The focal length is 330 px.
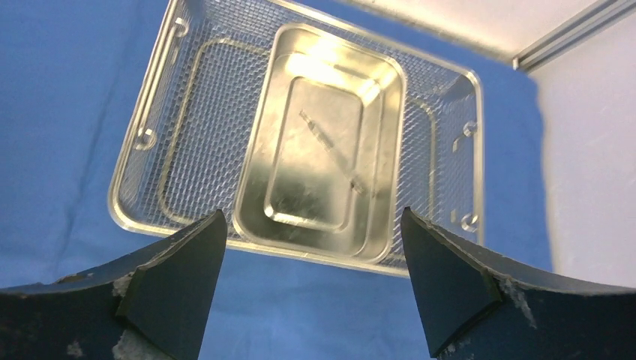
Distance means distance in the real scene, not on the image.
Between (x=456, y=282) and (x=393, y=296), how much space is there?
0.29m

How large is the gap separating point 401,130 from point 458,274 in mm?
321

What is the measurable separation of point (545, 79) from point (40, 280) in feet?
2.33

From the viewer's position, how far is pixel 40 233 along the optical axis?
27.4 centimetres

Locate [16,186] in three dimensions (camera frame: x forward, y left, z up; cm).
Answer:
(27.7, 25.9, -0.4)

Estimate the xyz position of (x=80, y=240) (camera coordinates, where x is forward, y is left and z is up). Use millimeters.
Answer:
(282, 207, -52)

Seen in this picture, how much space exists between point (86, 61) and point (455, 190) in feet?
1.37

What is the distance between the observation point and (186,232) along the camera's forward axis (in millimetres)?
112

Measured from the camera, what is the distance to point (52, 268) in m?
0.27

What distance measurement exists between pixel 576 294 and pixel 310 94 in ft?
1.17

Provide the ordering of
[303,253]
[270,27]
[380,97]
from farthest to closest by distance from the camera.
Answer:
[380,97] → [270,27] → [303,253]

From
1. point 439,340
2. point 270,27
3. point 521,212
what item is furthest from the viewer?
point 521,212

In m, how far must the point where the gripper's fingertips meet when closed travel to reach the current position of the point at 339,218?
0.21

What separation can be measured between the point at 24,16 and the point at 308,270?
0.37 metres

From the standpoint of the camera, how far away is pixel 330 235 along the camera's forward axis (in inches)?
13.91

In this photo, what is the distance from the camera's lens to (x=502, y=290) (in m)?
0.07

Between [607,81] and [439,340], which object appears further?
[607,81]

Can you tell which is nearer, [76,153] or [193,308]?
[193,308]

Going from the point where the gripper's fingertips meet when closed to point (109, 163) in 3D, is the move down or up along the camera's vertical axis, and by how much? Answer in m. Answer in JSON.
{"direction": "up", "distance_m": 0.033}

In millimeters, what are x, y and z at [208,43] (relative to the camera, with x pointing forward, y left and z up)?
(360, 120, 153)

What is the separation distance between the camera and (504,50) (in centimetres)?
54.9

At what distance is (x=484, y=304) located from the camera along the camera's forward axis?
0.08 metres

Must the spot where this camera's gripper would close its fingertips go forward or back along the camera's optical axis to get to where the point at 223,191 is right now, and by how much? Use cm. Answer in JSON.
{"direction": "forward", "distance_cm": 17.8}

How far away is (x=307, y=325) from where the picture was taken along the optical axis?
32.5 centimetres

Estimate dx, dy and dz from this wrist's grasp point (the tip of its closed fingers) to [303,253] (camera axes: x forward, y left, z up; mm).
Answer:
(129, 10, -45)

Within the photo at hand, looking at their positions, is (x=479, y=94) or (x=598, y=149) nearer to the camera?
(x=479, y=94)

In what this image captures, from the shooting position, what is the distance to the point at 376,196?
0.38m
